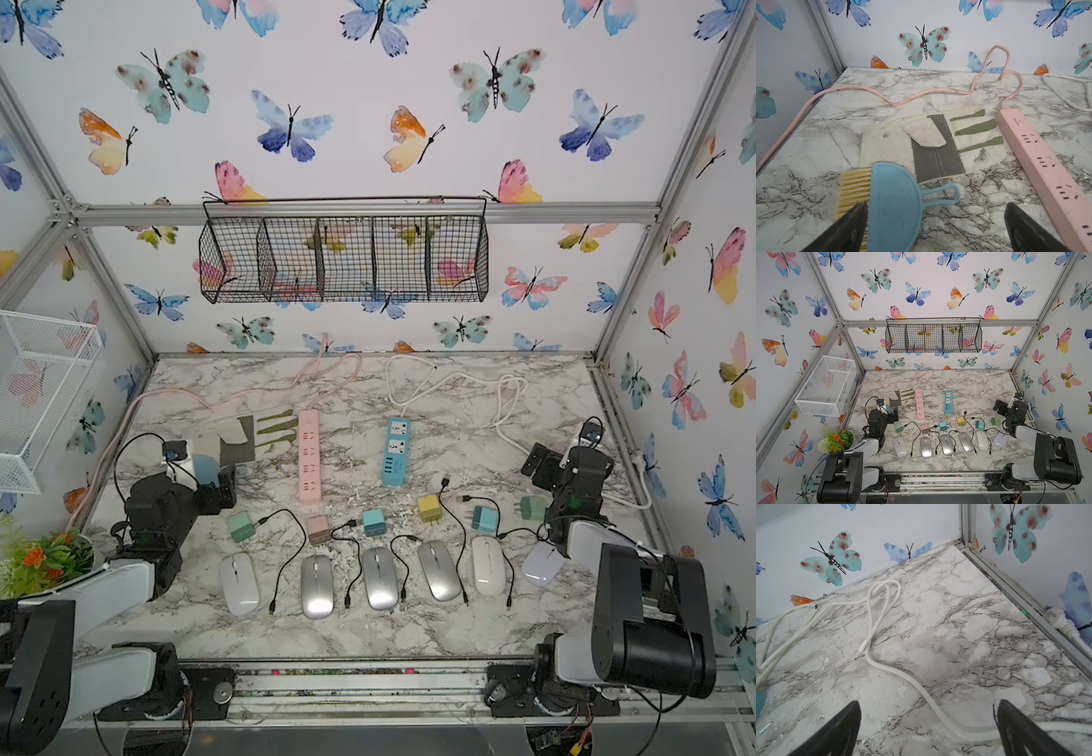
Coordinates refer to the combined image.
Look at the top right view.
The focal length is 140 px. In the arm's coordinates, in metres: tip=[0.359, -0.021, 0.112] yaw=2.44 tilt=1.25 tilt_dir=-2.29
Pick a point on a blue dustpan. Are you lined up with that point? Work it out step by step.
Blue dustpan: pixel (894, 207)
Spot straight below the gripper: (927, 238)
Error right in the image ≈ -0.042 m
Error up in the image ≈ 0.028 m
Image right, in the arm's axes = (cos(yaw), sin(yaw)) = (cos(2.44), sin(2.44)) = (-0.764, 0.645)
Image up, in the arm's axes = (-sin(yaw), cos(yaw)) = (-0.645, -0.764)
Move = error right × image right + error up × image up = -0.042 × (-0.764, 0.645) + 0.028 × (-0.645, -0.764) = (0.014, -0.048) m
New position = tip + move = (0.359, -0.021) + (0.014, -0.048) = (0.373, -0.069) m
Distance to move = √(0.014² + (-0.048)²) = 0.050 m
Lined up (within 0.02 m)? 0.050 ≥ 0.02, so no
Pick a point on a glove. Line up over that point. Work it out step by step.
Glove: pixel (931, 144)
Spot straight below the gripper: (927, 238)
Error right in the image ≈ 0.004 m
Error up in the image ≈ 0.122 m
Image right, in the arm's axes = (cos(yaw), sin(yaw)) = (cos(2.44), sin(2.44)) = (-0.764, 0.645)
Image up, in the arm's axes = (-sin(yaw), cos(yaw)) = (-0.645, -0.764)
Move = error right × image right + error up × image up = 0.004 × (-0.764, 0.645) + 0.122 × (-0.645, -0.764) = (-0.082, -0.091) m
New position = tip + move = (0.359, -0.021) + (-0.082, -0.091) = (0.277, -0.112) m
Distance to move = √((-0.082)² + (-0.091)²) = 0.122 m
Already lined up (within 0.02 m)? 0.122 ≥ 0.02, so no
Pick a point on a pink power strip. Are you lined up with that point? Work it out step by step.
Pink power strip: pixel (1052, 174)
Spot straight below the gripper: (927, 238)
Error right in the image ≈ 0.170 m
Error up in the image ≈ 0.064 m
Image right, in the arm's axes = (cos(yaw), sin(yaw)) = (cos(2.44), sin(2.44)) = (-0.764, 0.645)
Image up, in the arm's axes = (-sin(yaw), cos(yaw)) = (-0.645, -0.764)
Move = error right × image right + error up × image up = 0.170 × (-0.764, 0.645) + 0.064 × (-0.645, -0.764) = (-0.171, 0.061) m
New position = tip + move = (0.359, -0.021) + (-0.171, 0.061) = (0.188, 0.040) m
Distance to move = √((-0.171)² + 0.061²) = 0.182 m
Lined up (within 0.02 m)? 0.182 ≥ 0.02, so no
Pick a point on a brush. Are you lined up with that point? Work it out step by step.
Brush: pixel (853, 189)
Spot straight below the gripper: (927, 238)
Error right in the image ≈ -0.098 m
Error up in the image ≈ 0.045 m
Image right, in the arm's axes = (cos(yaw), sin(yaw)) = (cos(2.44), sin(2.44)) = (-0.764, 0.645)
Image up, in the arm's axes = (-sin(yaw), cos(yaw)) = (-0.645, -0.764)
Move = error right × image right + error up × image up = -0.098 × (-0.764, 0.645) + 0.045 × (-0.645, -0.764) = (0.046, -0.098) m
New position = tip + move = (0.359, -0.021) + (0.046, -0.098) = (0.405, -0.119) m
Distance to move = √(0.046² + (-0.098)²) = 0.108 m
Lined up (within 0.02 m)? 0.108 ≥ 0.02, so no
